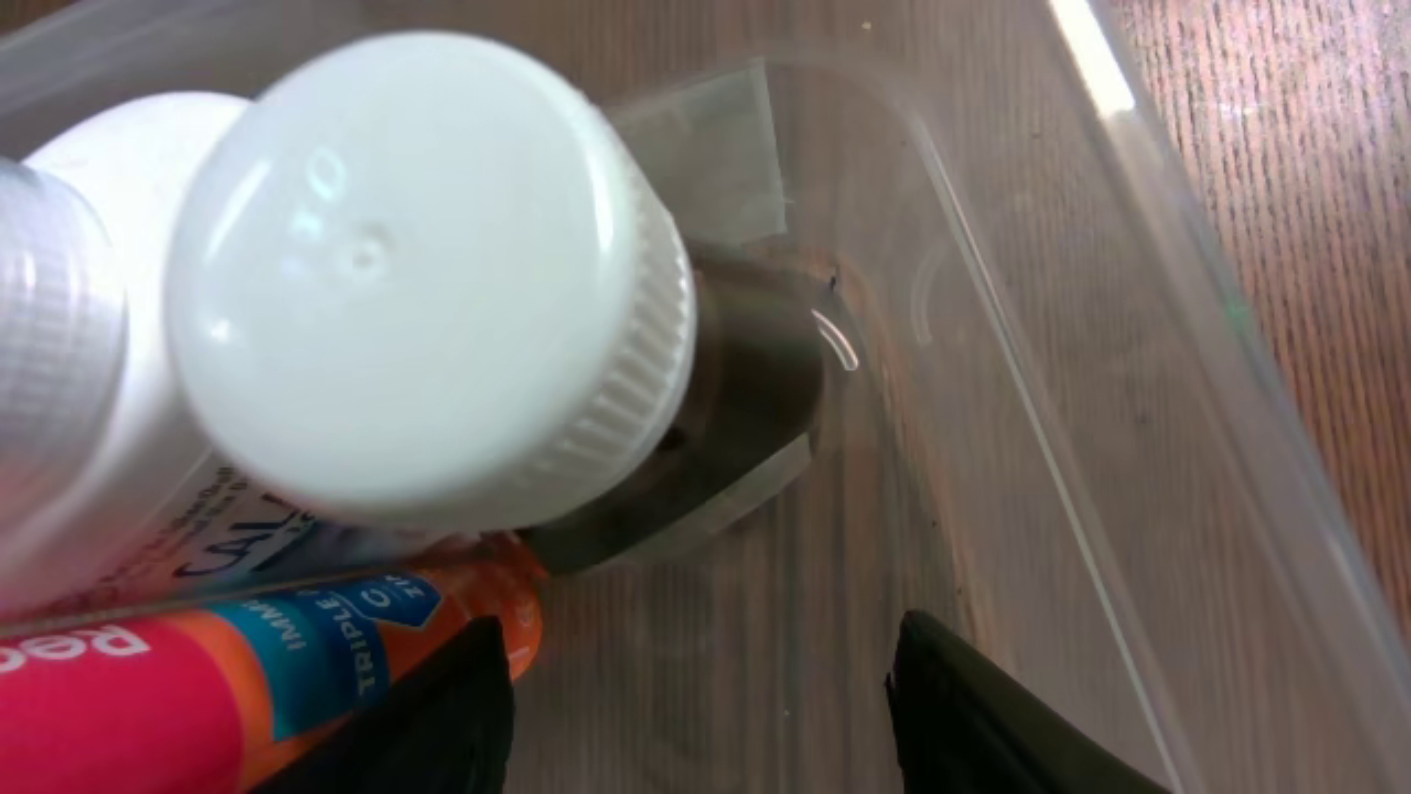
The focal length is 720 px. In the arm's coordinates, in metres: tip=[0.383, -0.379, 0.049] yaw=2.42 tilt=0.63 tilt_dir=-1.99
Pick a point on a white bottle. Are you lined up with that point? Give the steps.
White bottle: at (139, 521)
Where the gripper would land if lowered straight down: (757, 597)
Offset right in the picture ~ -0.051 m
Offset up in the picture ~ 0.017 m
Picture right, in the arm's axes = (cos(yaw), sin(yaw)) = (cos(2.42), sin(2.42)) = (-0.751, 0.661)
Picture up, in the arm's axes = (-sin(yaw), cos(yaw)) = (-0.661, -0.751)
Move = offset right * picture right + offset up * picture up = -0.051 * (-0.751, 0.661) + 0.017 * (-0.661, -0.751) = (0.027, -0.046) m
Target = tip + move = (0.383, -0.379) + (0.027, -0.046) = (0.410, -0.425) m
Distance to move = sqrt(0.027**2 + (-0.046)**2) = 0.053 m
Lined up (within 0.02 m)? 0.053 >= 0.02, so no
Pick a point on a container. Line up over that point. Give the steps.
Container: at (1061, 492)
Where the gripper would land if lowered straight down: (757, 597)
Offset right in the picture ~ 0.060 m
Offset up in the picture ~ 0.022 m
Picture right, in the arm's axes = (cos(yaw), sin(yaw)) = (cos(2.42), sin(2.42)) = (-0.751, 0.661)
Picture up, in the arm's axes = (-sin(yaw), cos(yaw)) = (-0.661, -0.751)
Move = offset right * picture right + offset up * picture up = 0.060 * (-0.751, 0.661) + 0.022 * (-0.661, -0.751) = (-0.060, 0.023) m
Target = tip + move = (0.383, -0.379) + (-0.060, 0.023) = (0.323, -0.356) m
Distance to move = sqrt((-0.060)**2 + 0.023**2) = 0.064 m
Lined up before moving (within 0.02 m)? 0.064 >= 0.02, so no
